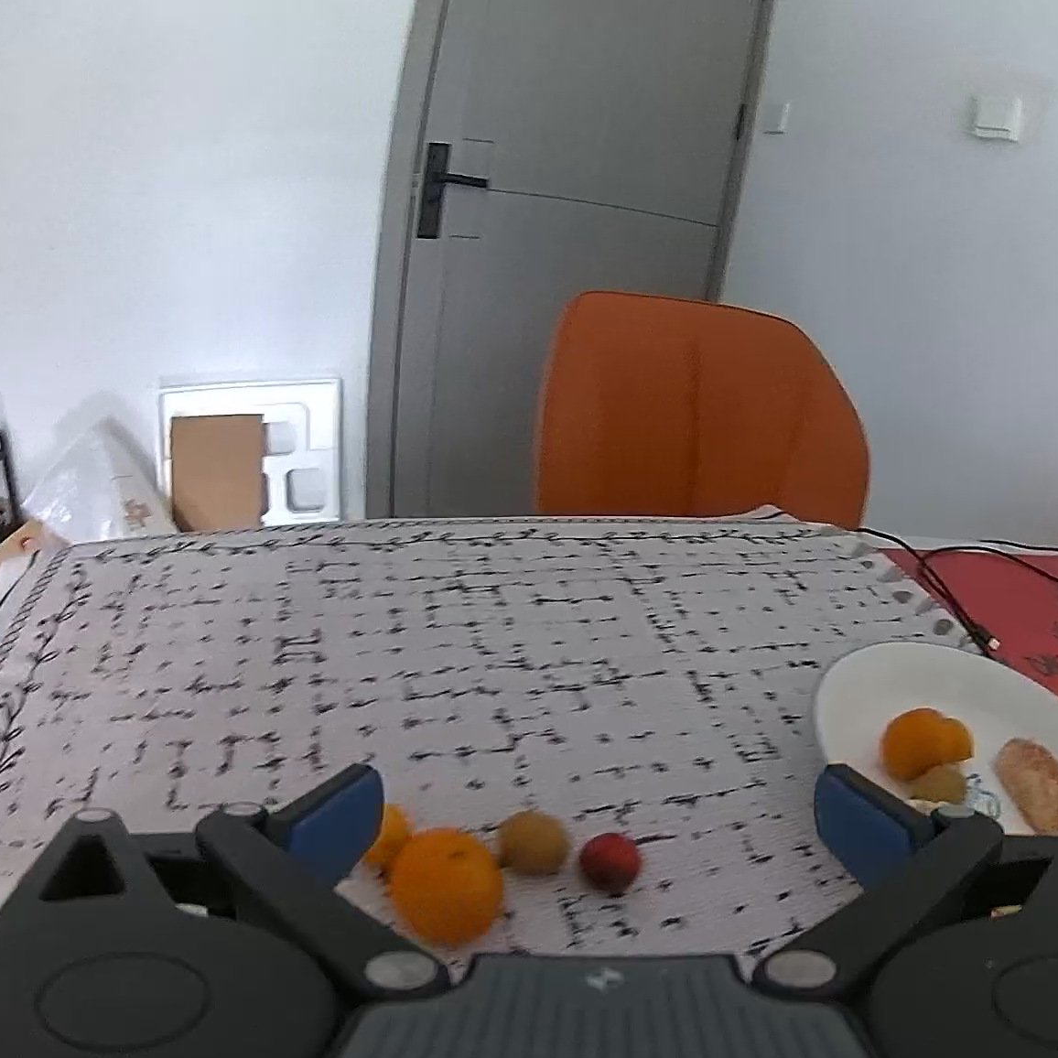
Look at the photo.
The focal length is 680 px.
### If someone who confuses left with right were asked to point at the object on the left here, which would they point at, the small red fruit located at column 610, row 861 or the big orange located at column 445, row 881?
the small red fruit

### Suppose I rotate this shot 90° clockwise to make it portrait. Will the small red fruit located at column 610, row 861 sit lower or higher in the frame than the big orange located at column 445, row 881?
lower

